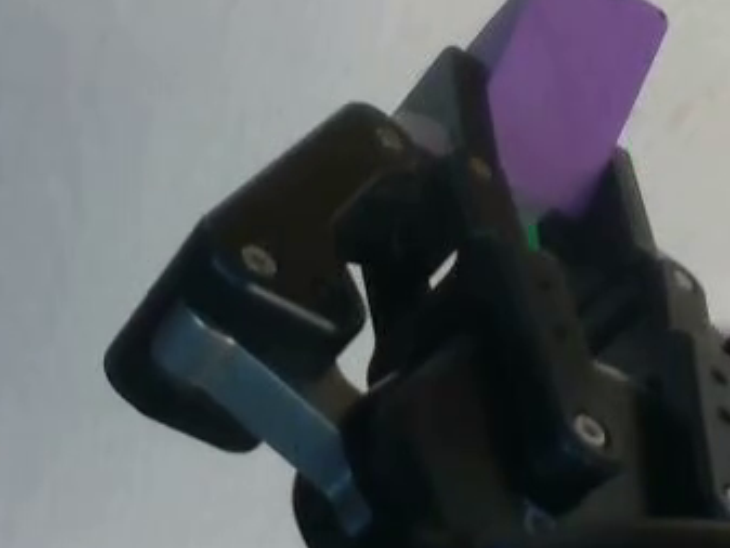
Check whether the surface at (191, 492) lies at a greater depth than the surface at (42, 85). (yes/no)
yes
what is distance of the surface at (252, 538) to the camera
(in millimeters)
620 mm or so.
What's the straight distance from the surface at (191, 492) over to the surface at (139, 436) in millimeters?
The distance is about 42 mm.
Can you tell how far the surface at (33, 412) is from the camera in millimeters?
About 567 mm from the camera.
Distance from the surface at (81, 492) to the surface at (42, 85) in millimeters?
Approximately 205 mm.
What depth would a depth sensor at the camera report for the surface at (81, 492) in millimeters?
Around 595 mm.
